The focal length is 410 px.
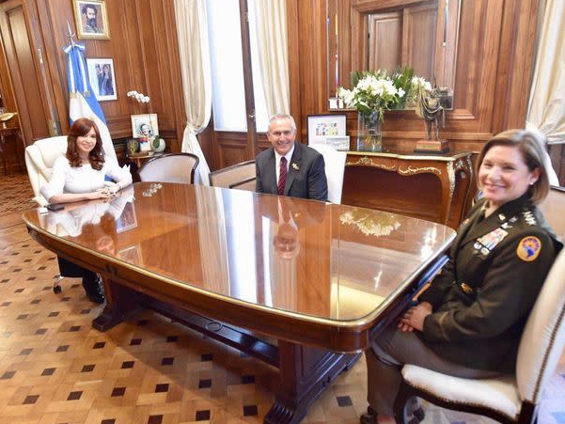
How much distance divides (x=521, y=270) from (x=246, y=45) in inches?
158

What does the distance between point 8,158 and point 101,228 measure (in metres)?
7.52

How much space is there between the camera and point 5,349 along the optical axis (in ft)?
8.04

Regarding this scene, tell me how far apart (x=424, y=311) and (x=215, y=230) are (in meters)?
0.97

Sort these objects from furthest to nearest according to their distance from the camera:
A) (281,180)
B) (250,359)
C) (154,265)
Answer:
(281,180) > (250,359) > (154,265)

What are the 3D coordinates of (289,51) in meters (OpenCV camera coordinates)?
(0.07, -1.59, 4.10)

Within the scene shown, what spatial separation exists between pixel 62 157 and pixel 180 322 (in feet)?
4.60

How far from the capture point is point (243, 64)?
4.64m

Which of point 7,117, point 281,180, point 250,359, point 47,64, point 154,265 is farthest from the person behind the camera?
point 7,117

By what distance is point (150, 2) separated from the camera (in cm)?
513

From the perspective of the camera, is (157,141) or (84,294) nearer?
(84,294)

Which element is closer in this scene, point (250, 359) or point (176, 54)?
point (250, 359)

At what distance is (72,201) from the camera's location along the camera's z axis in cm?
260

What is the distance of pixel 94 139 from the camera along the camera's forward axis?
278 cm

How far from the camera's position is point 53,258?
3840 millimetres

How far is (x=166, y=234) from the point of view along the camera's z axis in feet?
6.17

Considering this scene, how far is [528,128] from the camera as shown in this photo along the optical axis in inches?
119

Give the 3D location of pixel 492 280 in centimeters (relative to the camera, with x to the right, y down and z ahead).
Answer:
(63, 21, 123)

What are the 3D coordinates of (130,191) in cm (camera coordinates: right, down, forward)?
(-106, -14, 286)

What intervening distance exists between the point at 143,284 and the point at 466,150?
280 cm

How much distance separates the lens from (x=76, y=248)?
71.1 inches

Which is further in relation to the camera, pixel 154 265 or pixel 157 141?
pixel 157 141

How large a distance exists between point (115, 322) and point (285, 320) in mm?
1833
